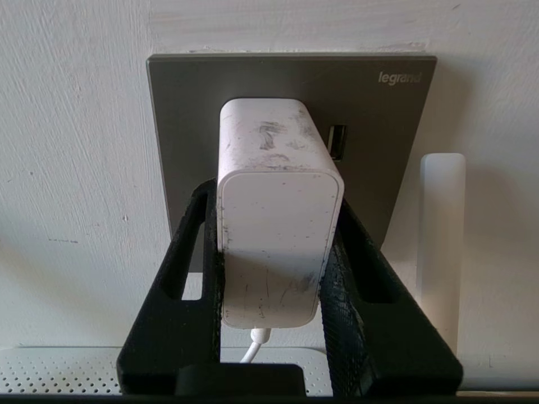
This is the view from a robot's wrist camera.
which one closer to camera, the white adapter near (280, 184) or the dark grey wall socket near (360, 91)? The white adapter.
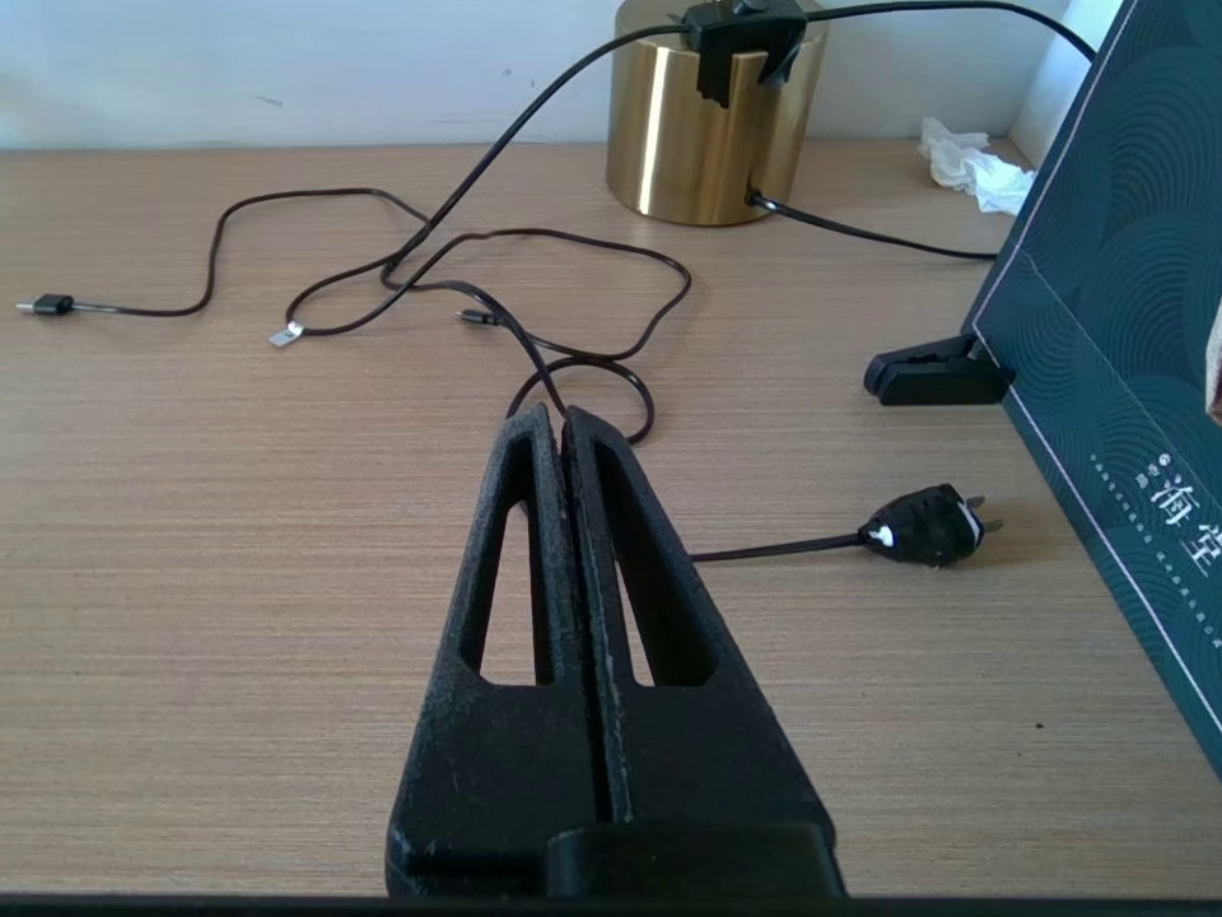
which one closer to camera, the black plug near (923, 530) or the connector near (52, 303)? The black plug.
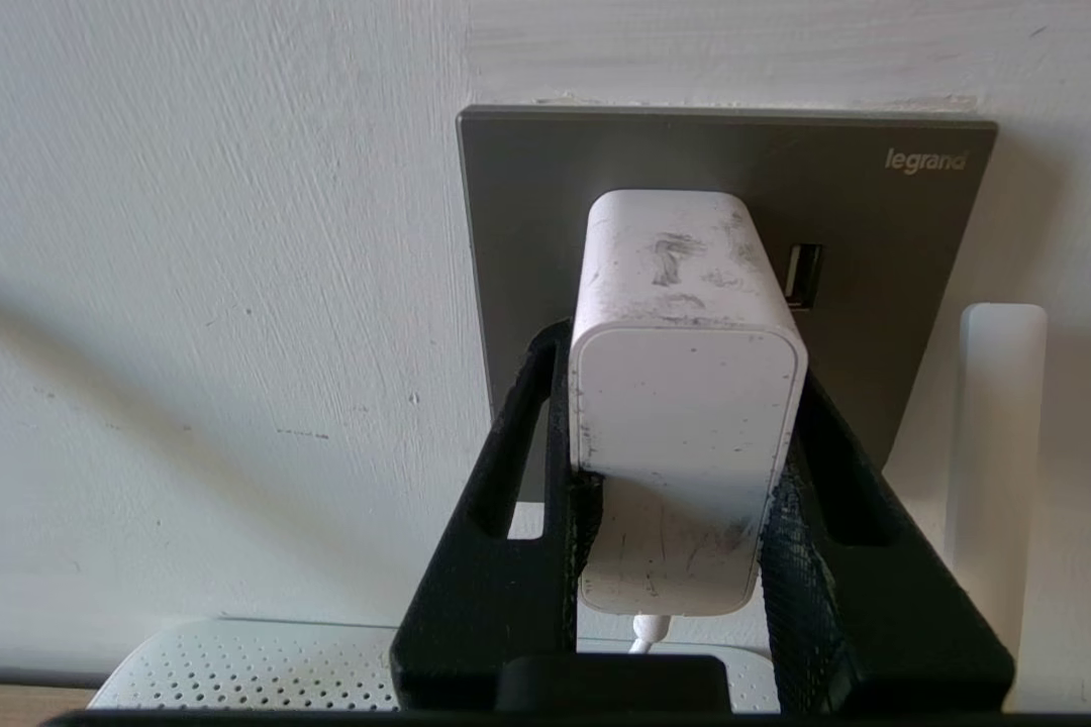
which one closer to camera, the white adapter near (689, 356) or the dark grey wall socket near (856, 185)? The white adapter.
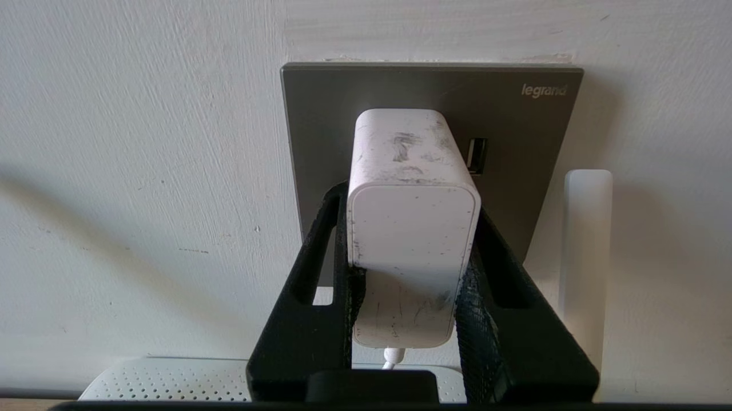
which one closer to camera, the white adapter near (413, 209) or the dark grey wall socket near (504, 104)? The white adapter.
